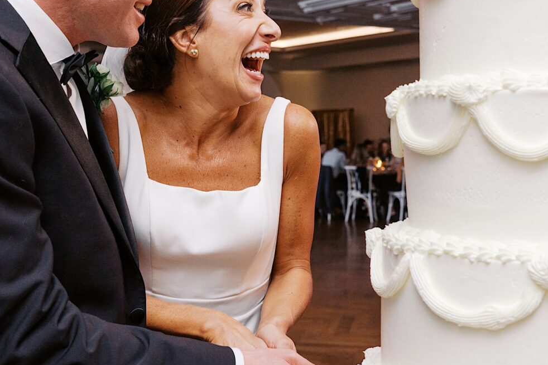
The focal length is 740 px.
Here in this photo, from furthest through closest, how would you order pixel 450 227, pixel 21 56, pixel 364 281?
pixel 364 281, pixel 450 227, pixel 21 56

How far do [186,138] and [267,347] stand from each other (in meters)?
0.56

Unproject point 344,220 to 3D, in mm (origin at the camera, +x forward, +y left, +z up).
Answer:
(13580, -1277, -701)

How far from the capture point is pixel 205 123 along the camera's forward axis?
1.84 m

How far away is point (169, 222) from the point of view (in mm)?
1787

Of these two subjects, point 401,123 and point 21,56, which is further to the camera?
point 401,123

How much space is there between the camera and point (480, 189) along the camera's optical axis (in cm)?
128

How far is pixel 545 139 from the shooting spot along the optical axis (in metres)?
1.23

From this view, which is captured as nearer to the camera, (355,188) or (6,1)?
(6,1)

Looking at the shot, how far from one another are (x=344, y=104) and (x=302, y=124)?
17.8m

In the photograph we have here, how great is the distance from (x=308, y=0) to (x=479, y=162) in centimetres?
1109

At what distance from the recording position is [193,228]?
181cm

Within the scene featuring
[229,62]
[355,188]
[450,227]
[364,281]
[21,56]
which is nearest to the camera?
[21,56]

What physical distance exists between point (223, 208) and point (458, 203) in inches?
26.8

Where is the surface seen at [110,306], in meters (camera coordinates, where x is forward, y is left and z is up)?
(1.24, 0.28, -0.21)

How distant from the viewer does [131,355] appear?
1131mm

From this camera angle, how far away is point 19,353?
3.37 ft

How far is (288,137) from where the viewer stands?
6.37ft

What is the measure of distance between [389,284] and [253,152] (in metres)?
0.64

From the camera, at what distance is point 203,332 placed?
1659 mm

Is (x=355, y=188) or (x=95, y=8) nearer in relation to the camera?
(x=95, y=8)

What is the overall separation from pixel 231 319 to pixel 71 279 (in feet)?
1.84

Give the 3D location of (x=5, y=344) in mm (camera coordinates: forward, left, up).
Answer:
(1026, 373, -225)
